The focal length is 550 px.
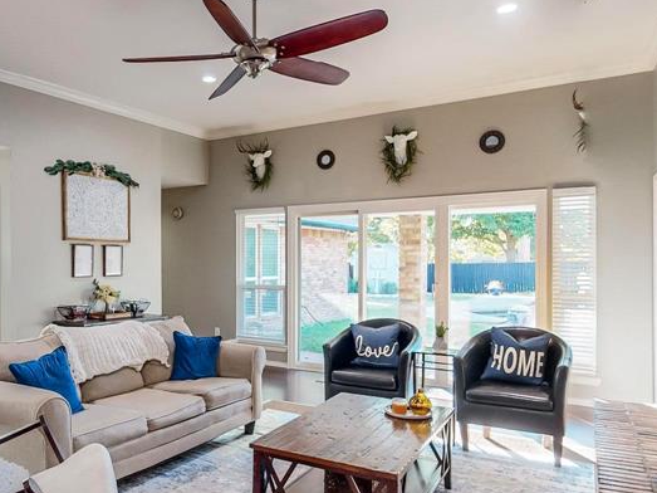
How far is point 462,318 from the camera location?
19.1 ft

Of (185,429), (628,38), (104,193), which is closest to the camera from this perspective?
(185,429)

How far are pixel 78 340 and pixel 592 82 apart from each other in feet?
16.1

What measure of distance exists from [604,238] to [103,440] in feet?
14.9

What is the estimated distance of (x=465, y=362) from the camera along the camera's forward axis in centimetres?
408

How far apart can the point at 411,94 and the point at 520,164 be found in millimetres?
1302

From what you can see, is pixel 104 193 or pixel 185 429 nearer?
pixel 185 429

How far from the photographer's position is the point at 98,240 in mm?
5534

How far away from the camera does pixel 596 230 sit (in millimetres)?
5291

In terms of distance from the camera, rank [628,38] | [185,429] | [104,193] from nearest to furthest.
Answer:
[185,429], [628,38], [104,193]

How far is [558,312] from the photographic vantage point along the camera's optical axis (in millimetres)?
5410

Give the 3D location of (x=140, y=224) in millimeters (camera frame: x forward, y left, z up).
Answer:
(6038, 2158, 240)

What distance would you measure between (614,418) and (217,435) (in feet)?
8.22

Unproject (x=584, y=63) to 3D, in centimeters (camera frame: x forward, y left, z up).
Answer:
(513, -220, 158)

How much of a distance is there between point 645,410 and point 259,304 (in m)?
4.56

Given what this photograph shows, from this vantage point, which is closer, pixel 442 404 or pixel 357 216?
pixel 442 404

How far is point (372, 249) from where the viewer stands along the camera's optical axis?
6.36 meters

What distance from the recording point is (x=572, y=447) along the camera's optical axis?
409cm

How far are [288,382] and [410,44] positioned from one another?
3.62 m

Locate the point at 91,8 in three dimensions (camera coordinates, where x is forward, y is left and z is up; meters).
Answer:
(3.57, 1.60, 1.58)

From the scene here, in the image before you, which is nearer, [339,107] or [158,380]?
[158,380]

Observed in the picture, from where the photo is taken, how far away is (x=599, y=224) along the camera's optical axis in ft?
17.3

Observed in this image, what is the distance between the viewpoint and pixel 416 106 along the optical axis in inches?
240
